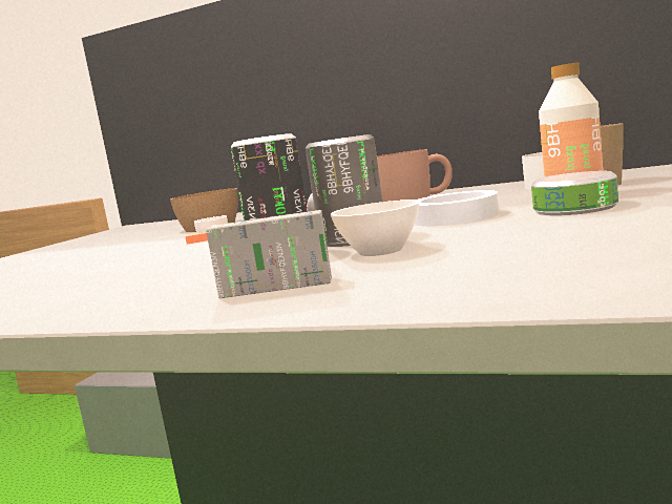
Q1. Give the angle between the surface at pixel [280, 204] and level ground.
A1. approx. 90°

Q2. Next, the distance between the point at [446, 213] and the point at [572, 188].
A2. approx. 13.1 cm

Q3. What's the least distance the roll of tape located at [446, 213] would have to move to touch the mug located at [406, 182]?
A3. approx. 6.9 cm

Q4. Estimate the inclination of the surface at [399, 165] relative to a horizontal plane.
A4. approx. 89°

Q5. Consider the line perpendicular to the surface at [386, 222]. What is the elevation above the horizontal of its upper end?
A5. approx. 20°

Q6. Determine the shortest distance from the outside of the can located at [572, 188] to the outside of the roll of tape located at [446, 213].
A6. approx. 4.0 cm

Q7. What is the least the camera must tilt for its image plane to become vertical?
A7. approx. 10°

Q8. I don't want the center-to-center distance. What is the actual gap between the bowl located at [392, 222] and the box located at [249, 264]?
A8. approx. 5.4 cm

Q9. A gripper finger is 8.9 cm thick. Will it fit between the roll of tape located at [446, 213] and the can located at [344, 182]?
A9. nope

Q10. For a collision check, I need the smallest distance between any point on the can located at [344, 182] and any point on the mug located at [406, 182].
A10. approx. 14.7 cm

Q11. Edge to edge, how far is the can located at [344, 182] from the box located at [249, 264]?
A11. approx. 13.6 cm

